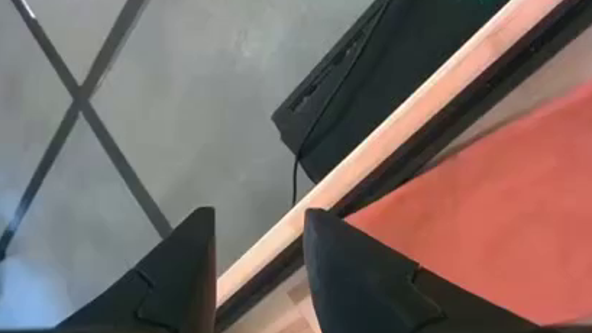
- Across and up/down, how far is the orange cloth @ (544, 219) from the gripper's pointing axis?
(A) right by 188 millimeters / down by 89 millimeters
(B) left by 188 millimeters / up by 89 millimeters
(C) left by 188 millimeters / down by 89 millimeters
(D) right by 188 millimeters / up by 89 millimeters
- A
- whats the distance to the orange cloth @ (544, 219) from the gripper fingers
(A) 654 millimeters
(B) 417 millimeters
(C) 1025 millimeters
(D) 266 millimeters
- D
